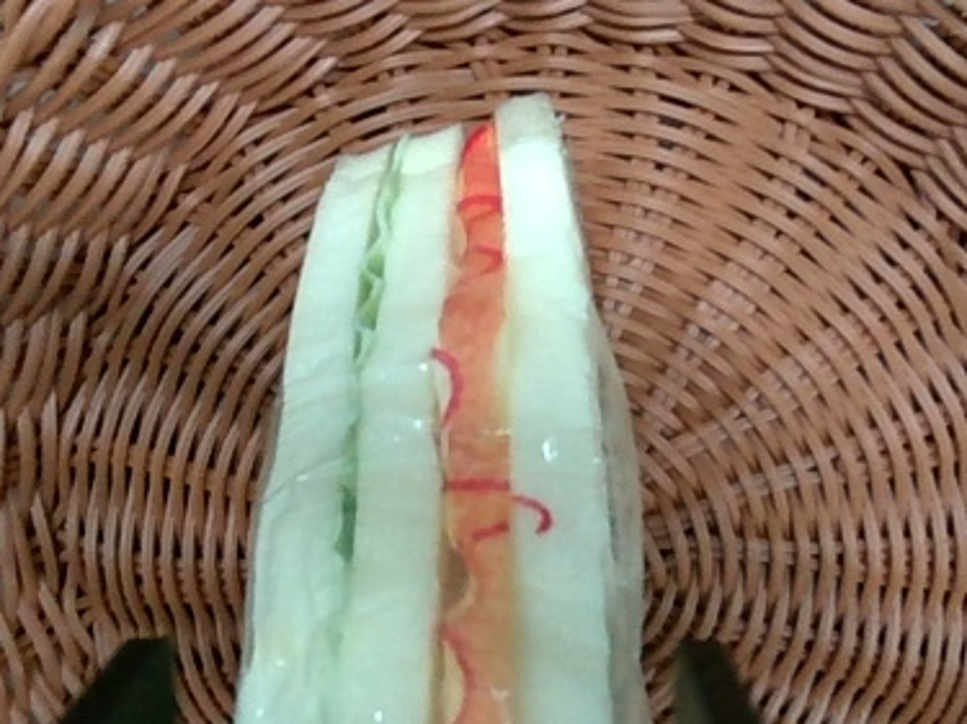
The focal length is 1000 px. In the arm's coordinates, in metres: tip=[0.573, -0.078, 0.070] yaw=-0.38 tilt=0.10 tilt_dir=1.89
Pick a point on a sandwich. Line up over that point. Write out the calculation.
Sandwich: pixel (452, 570)
Spot straight below the gripper: (433, 668)
Error right in the image ≈ 0.006 m
Error up in the image ≈ 0.025 m
Image right, in the arm's axes = (cos(yaw), sin(yaw)) = (cos(-0.38), sin(-0.38)) = (0.929, -0.371)
Image up, in the arm's axes = (-sin(yaw), cos(yaw)) = (0.371, 0.929)
Move = error right × image right + error up × image up = 0.006 × (0.929, -0.371) + 0.025 × (0.371, 0.929) = (0.015, 0.021) m
Target = tip + move = (0.573, -0.078) + (0.015, 0.021) = (0.588, -0.057) m
Distance to move = √(0.015² + 0.021²) = 0.026 m
Lined up before the move (within 0.02 m)? 0.026 ≥ 0.02, so no
